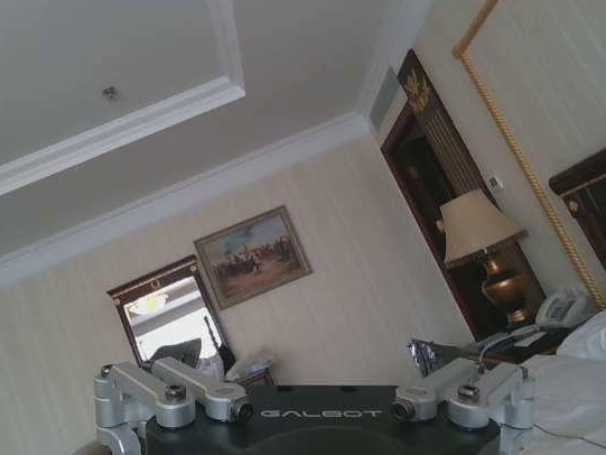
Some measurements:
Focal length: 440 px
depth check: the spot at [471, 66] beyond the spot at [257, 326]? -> no
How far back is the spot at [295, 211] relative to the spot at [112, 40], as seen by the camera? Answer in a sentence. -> The front-to-back separation from the spot at [112, 40] back to the spot at [295, 211] is 1.63 meters.
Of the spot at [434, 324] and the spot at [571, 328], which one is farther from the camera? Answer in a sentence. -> Comparing the spot at [434, 324] and the spot at [571, 328], the more distant object is the spot at [434, 324].
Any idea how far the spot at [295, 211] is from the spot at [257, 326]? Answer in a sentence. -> distance from the spot at [295, 211] to the spot at [257, 326] is roughly 1.00 meters
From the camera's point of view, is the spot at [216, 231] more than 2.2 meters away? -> yes
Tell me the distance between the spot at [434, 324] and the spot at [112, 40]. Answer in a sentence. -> Measured in 3D, the distance from the spot at [434, 324] to the spot at [112, 40] is 2.95 meters.
